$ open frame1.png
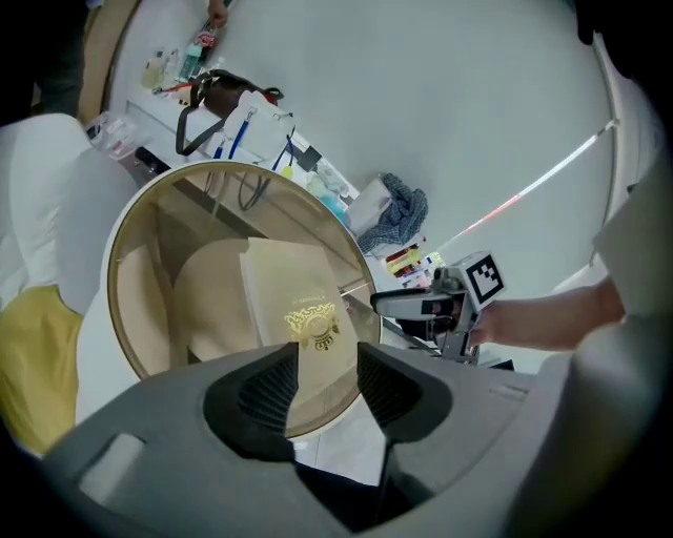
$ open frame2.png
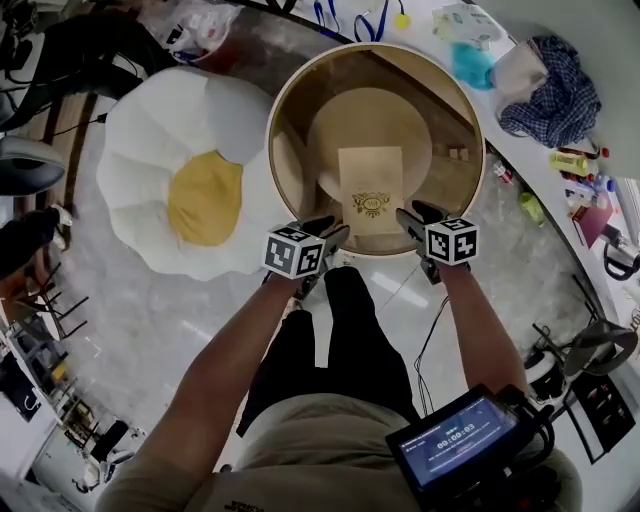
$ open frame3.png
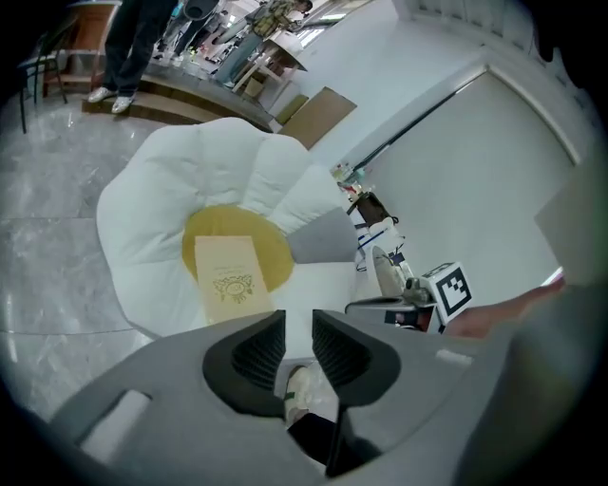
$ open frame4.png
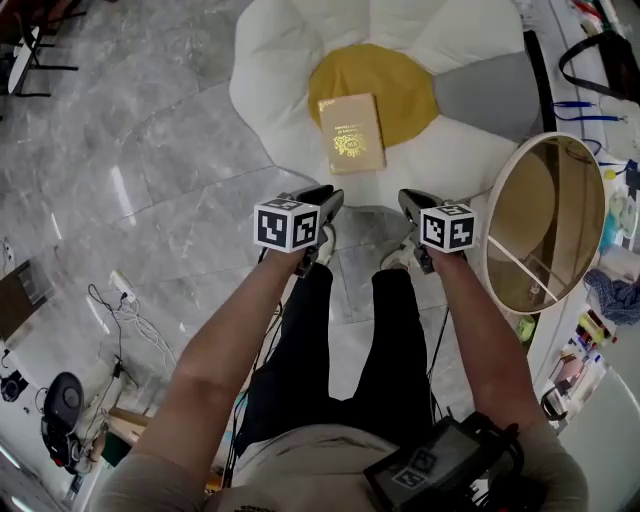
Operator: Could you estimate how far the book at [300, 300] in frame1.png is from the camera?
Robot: The depth is 23 centimetres.
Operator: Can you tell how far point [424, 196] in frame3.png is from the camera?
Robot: It's about 92 centimetres away.
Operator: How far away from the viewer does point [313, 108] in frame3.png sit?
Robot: Estimated at 127 centimetres.
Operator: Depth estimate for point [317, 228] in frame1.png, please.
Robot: Around 63 centimetres.
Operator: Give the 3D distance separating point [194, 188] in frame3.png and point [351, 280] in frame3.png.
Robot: Somewhere around 64 centimetres.
